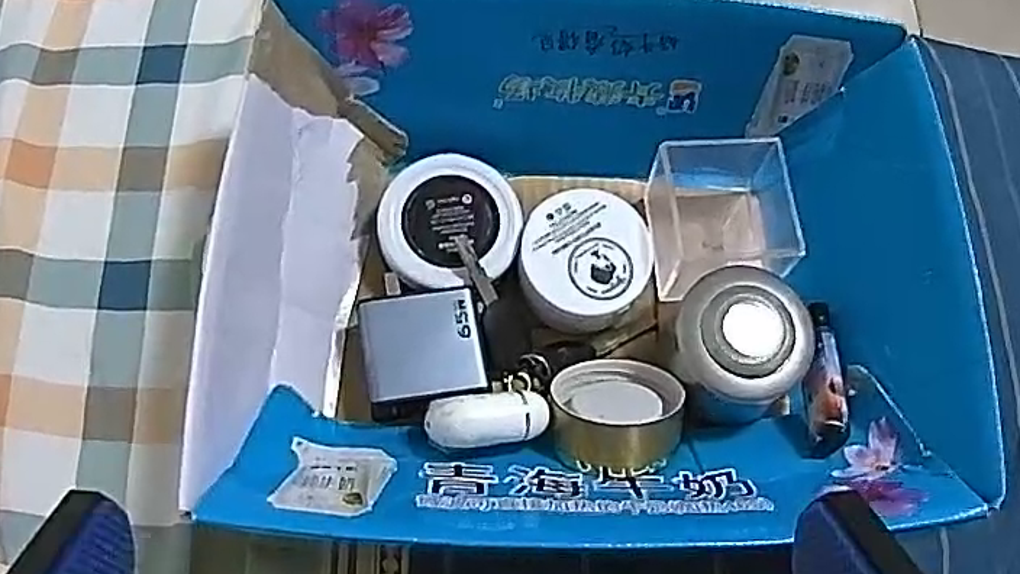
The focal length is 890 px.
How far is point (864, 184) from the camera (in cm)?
41.8
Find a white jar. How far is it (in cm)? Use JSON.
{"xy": [587, 252], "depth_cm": 43.0}
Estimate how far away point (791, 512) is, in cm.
32.8
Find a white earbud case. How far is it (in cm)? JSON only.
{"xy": [484, 418], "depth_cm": 37.8}
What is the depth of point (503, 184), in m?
0.449
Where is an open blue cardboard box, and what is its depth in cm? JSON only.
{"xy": [929, 261], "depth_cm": 37.2}
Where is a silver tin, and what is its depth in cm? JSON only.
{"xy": [743, 335], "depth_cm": 39.1}
